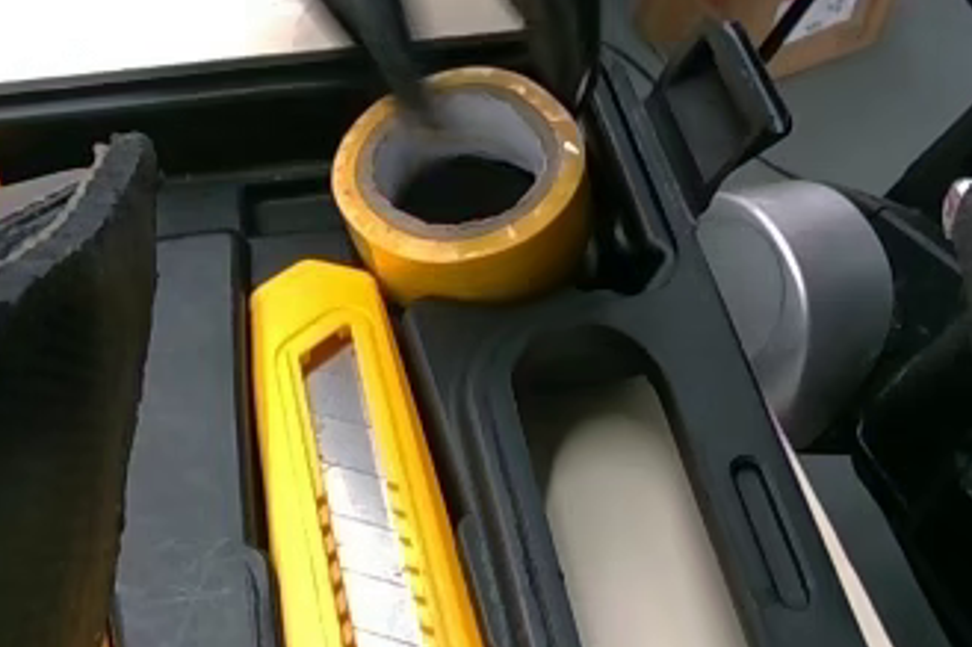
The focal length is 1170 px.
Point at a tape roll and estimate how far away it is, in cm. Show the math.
Pixel: (465, 205)
Edges: (335, 184), (583, 184)
Size in the image = 583 - 335 = 248 px
Actual size ~ 4.7 cm
Distance = focal length * actual size / size in the image = 1170 * 4.7 / 248 = 22.2 cm
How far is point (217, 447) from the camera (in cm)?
19.6
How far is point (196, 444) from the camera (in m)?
0.20
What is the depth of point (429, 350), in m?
0.21
